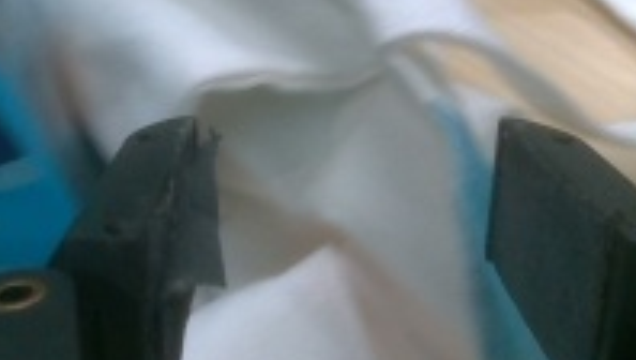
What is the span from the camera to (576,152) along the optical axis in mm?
94

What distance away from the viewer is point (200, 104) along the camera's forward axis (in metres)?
0.228

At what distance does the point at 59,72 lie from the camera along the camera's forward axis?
233mm

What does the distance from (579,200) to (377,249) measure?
13.7 centimetres

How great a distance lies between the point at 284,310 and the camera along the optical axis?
0.708 ft

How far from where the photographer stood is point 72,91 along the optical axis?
0.233m

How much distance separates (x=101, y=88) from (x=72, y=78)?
0.038 ft

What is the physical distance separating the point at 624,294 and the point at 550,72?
0.746ft

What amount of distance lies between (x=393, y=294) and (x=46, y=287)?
156mm

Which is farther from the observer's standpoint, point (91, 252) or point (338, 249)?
point (338, 249)

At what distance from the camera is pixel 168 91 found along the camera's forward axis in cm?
22.4

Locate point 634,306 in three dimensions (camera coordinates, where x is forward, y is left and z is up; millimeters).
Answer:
(76, -33, -13)

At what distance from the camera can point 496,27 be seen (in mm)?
301

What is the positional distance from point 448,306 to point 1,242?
13.0 centimetres

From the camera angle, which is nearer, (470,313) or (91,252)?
(91,252)

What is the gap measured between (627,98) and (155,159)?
24.1 cm

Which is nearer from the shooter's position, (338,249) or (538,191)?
(538,191)

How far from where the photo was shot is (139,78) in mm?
227

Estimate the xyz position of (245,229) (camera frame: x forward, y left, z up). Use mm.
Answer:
(229, 24, -16)

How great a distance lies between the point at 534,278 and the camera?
0.306ft

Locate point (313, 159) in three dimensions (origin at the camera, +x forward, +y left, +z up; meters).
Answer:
(0.231, 0.002, 0.007)
